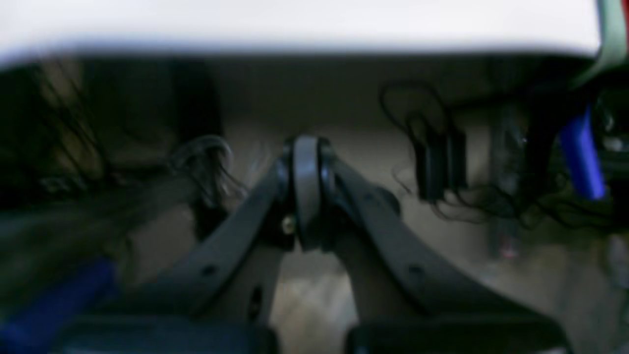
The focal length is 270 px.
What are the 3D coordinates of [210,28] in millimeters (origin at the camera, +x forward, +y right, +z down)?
(132, -51, -73)

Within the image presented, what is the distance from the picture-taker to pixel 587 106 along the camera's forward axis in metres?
0.204

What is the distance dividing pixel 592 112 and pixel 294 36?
23.7cm

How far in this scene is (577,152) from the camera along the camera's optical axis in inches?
8.63

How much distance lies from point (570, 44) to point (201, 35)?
0.708ft

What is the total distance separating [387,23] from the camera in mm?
144

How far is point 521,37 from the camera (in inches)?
6.20

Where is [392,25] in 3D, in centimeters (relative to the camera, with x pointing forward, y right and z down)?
(14.5, 4.2, -8.2)

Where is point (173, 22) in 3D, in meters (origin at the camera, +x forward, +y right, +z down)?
(0.129, -0.068, -0.074)

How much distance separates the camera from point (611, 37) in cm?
16.4

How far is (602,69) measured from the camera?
17.9 centimetres

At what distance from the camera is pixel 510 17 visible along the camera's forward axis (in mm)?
154

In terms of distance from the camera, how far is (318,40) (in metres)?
0.141

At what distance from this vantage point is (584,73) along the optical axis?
185 millimetres
